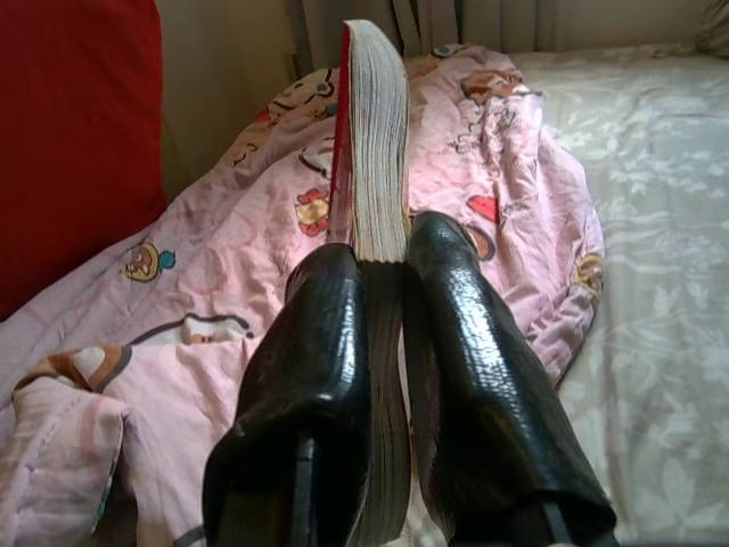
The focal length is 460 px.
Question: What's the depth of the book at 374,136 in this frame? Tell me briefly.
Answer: Depth: 10.9 cm.

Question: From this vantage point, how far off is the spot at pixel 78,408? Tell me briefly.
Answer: 39.4 cm, roughly.

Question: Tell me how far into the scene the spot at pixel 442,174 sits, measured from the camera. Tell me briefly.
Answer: The depth is 81.5 cm.

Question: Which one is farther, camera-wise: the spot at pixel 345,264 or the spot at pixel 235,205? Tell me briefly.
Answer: The spot at pixel 235,205 is farther.

